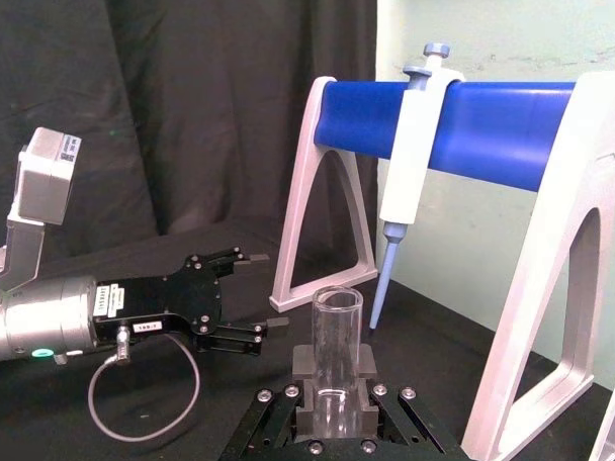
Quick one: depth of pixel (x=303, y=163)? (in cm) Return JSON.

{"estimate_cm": 45.9}

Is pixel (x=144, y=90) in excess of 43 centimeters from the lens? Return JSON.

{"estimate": true}

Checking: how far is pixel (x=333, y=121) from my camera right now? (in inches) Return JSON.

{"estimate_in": 16.8}

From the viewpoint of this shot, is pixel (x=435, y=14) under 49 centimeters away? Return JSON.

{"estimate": false}

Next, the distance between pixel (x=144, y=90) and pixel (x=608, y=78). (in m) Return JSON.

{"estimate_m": 0.637}

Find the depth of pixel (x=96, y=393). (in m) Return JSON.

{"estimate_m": 0.378}

